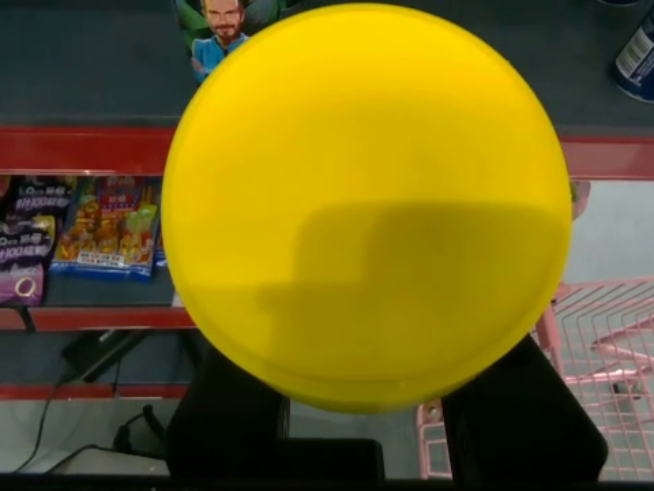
What distance is the spot at pixel (168, 360) from the camera at, in centimetres? Number only.
Answer:
108.5
Give me the range from the camera to the spot at pixel (142, 366). Measure in centimetres. Number only.
Answer:
107.9
how far the spot at pixel (168, 360) from the spot at pixel (90, 463)
Measure in centimetres. Number only.
Answer:
26.7
How far is the spot at pixel (239, 29) from me, looking through this camera, in centimetres? Number only.
Answer:
29.0
Could you check which is nearer to the camera, the spot at pixel (121, 393) or the spot at pixel (628, 197)?
Answer:
spot at pixel (121, 393)
Estimate the distance between the camera and the spot at pixel (222, 44). Measure in centimetres. Number only.
Answer:
29.6
